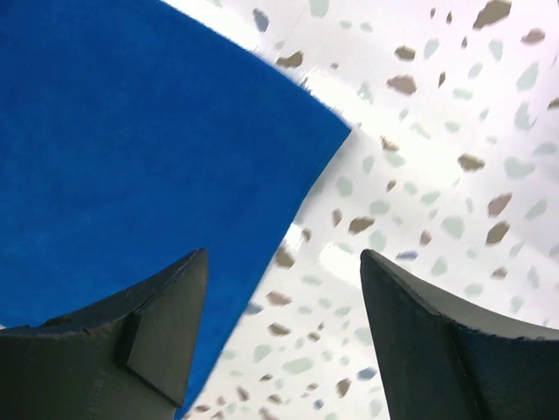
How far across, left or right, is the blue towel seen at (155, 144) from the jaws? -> Just about 10.2 centimeters to the left.
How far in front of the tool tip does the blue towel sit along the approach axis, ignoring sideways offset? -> About 13.4 centimeters along the axis.
